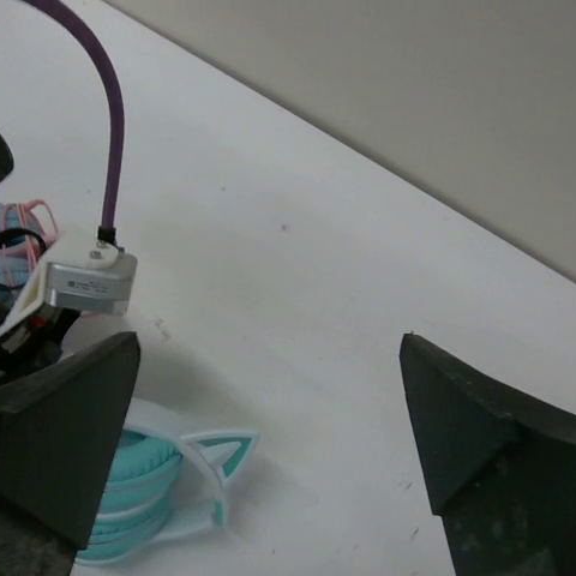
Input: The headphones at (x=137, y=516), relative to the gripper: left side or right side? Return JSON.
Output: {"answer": "left"}
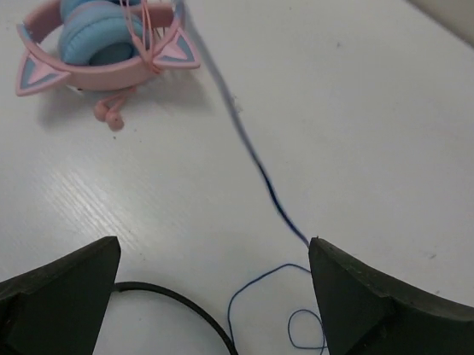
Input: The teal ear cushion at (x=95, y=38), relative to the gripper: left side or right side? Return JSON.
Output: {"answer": "left"}
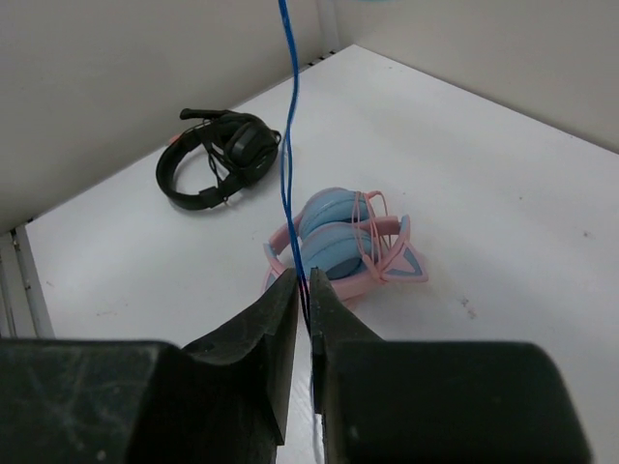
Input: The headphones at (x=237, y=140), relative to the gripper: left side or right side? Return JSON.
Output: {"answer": "left"}
